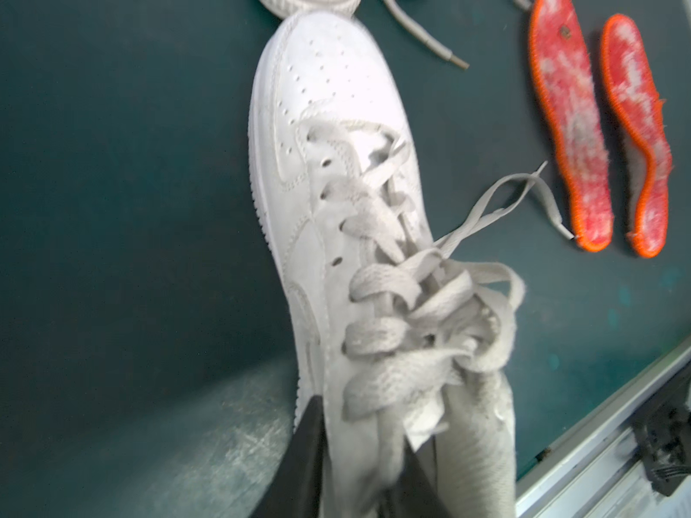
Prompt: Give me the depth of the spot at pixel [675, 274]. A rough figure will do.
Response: about 31 centimeters

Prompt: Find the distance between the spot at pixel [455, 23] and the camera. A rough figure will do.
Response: about 23 centimeters

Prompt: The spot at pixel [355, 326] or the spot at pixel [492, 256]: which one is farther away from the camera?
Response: the spot at pixel [492, 256]

